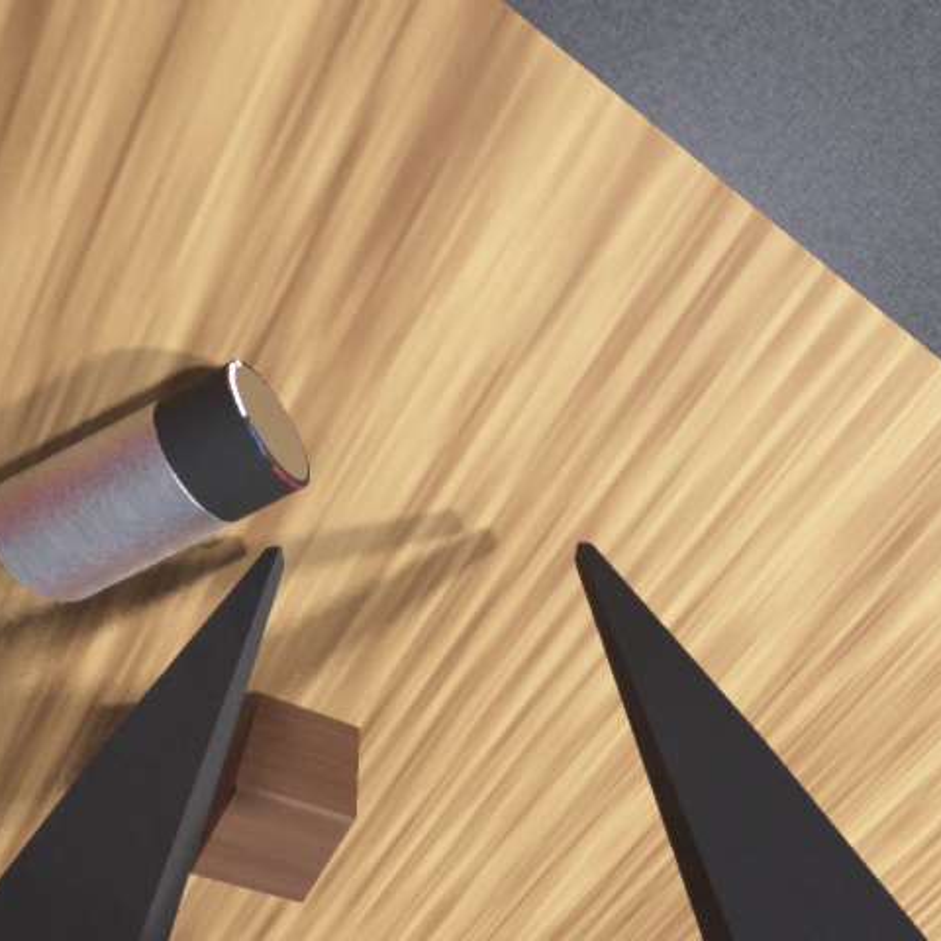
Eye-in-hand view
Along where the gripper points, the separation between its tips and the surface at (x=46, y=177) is 33 mm.
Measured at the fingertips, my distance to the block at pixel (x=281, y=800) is 74 mm.
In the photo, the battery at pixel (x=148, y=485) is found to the left of the gripper.
